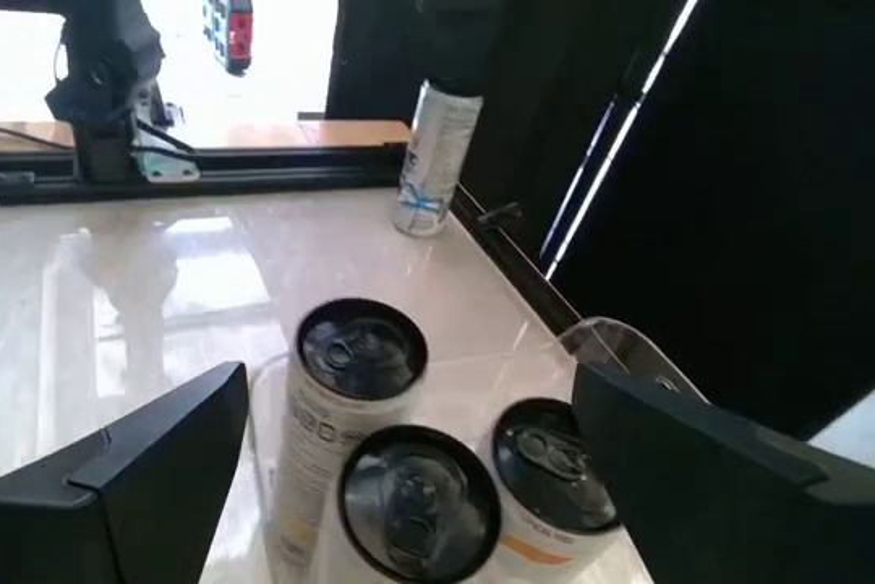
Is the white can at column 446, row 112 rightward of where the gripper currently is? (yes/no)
yes
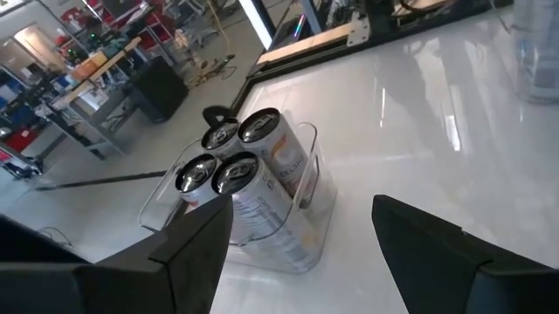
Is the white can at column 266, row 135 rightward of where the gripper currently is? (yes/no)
no
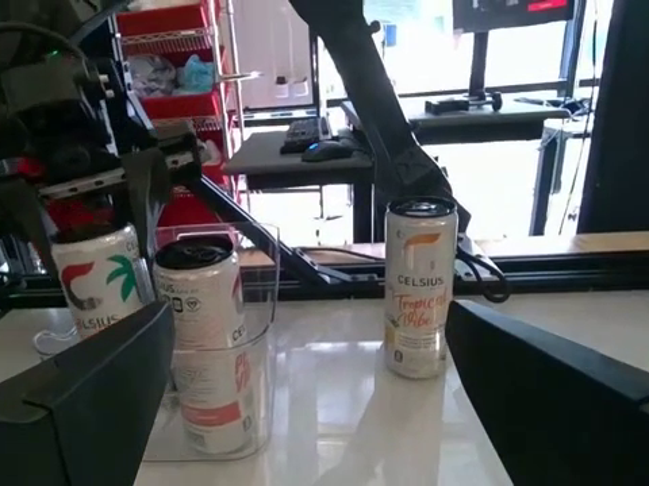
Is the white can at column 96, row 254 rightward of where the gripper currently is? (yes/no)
no
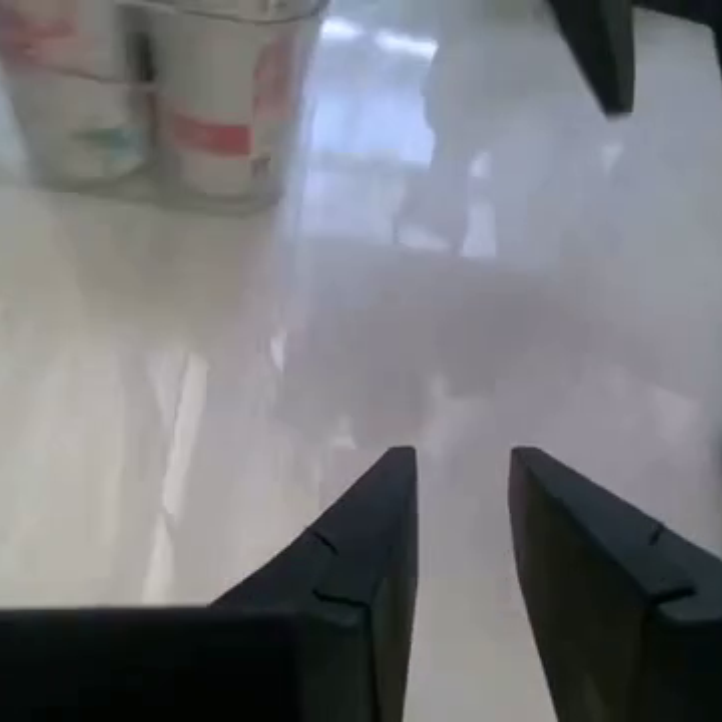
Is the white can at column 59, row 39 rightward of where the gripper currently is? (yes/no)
no
